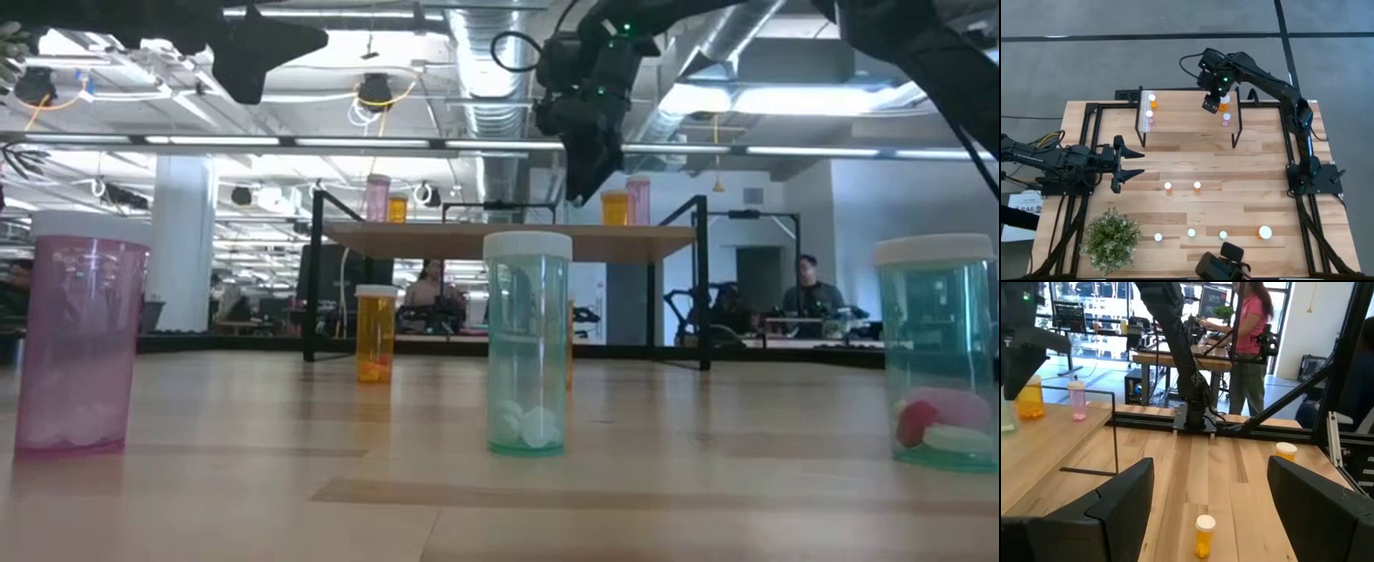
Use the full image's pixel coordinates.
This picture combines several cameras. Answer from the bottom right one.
sideways alignment to the pale green bottle at pixel (x=1002, y=412): 10.7 in to the left
end effector approach distance the pale green bottle at pixel (x=1002, y=412): 9.3 in
